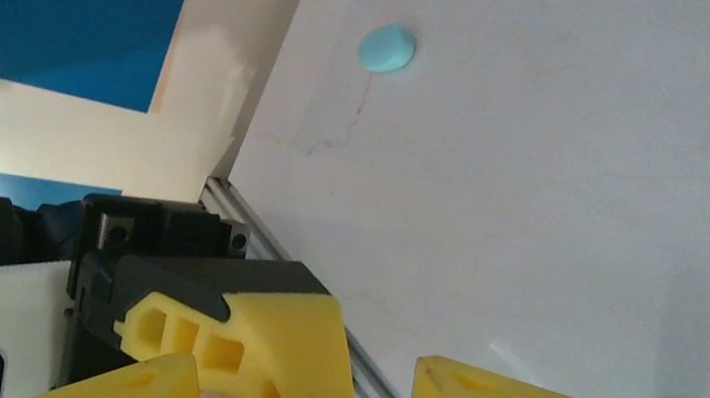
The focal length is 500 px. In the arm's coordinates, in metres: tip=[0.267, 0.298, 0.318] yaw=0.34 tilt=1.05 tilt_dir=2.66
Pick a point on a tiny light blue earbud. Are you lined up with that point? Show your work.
Tiny light blue earbud: pixel (387, 47)
Spot straight below the gripper: right of the picture
Gap right in the picture ≈ -0.211 m
Gap up in the picture ≈ 0.264 m
Picture right, in the arm's axes = (cos(yaw), sin(yaw)) = (cos(0.34), sin(0.34)) = (0.943, 0.333)
Picture up, in the arm's axes = (-sin(yaw), cos(yaw)) = (-0.333, 0.943)
Move = gap right * picture right + gap up * picture up = -0.211 * (0.943, 0.333) + 0.264 * (-0.333, 0.943) = (-0.287, 0.179) m
New position = tip + move = (0.267, 0.298) + (-0.287, 0.179) = (-0.020, 0.477) m
Distance to move = sqrt((-0.287)^2 + 0.179^2) = 0.338 m
Lined up (within 0.02 m)? 0.338 >= 0.02, so no
